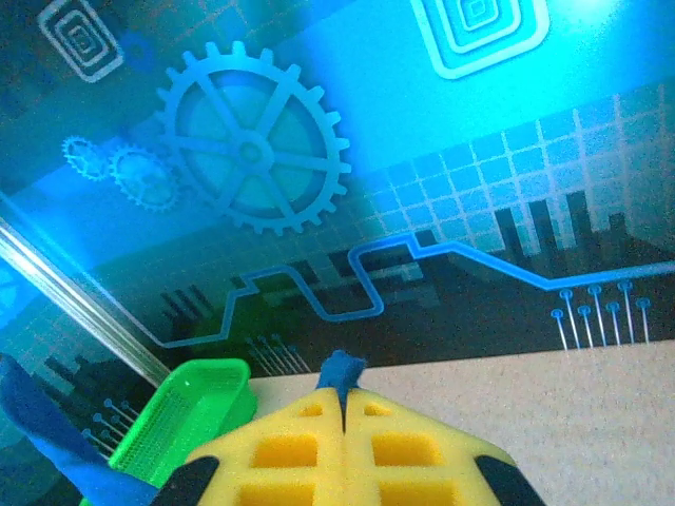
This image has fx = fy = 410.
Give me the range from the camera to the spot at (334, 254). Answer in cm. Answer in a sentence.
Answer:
The camera is 66.2 centimeters from the spot at (334, 254).
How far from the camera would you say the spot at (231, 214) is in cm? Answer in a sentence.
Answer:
I'd estimate 66.2 centimeters.
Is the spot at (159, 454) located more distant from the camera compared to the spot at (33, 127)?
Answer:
Yes.
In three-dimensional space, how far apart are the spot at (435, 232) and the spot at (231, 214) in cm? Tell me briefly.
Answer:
About 32.0 centimeters, straight-line.
